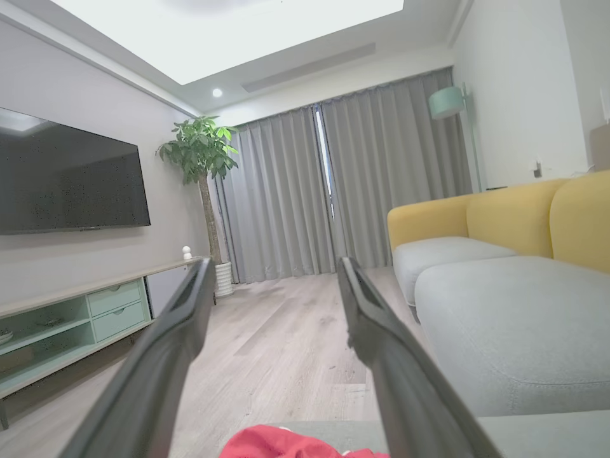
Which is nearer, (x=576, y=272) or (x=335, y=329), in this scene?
(x=576, y=272)

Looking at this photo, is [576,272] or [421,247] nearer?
[576,272]

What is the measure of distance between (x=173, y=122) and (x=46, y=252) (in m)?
2.078

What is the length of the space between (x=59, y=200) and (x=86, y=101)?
92.1 cm

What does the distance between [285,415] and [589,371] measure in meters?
0.875

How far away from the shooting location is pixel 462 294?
40.43 inches

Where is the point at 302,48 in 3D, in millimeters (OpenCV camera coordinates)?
(-26, -1784, 3136)

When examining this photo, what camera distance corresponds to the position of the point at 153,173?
287.4 cm

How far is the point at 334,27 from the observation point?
9.224 ft

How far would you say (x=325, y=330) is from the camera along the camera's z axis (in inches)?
73.48

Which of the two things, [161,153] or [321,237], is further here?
[321,237]

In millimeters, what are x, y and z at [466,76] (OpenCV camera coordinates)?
(1540, -1462, 3142)

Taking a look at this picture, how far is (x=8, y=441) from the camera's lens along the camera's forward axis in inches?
40.71

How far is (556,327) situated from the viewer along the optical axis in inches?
26.23

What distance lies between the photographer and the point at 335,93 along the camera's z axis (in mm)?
3715

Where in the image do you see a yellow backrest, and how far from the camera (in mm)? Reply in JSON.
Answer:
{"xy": [508, 216], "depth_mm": 1872}

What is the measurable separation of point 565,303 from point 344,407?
2.391 feet

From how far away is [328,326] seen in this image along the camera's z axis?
1.954m

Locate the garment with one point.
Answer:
(281, 446)
